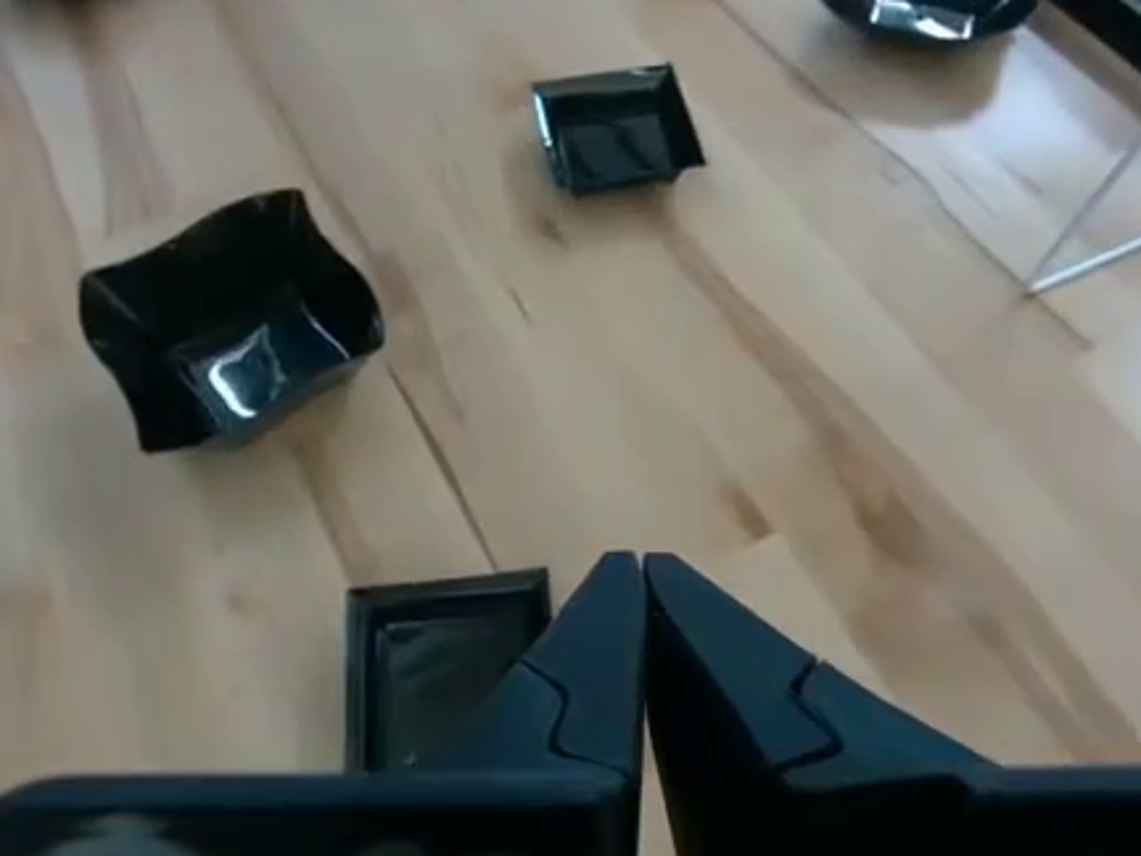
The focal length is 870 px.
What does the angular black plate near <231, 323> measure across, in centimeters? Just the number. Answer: 8.5
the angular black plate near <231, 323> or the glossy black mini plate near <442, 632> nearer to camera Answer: glossy black mini plate
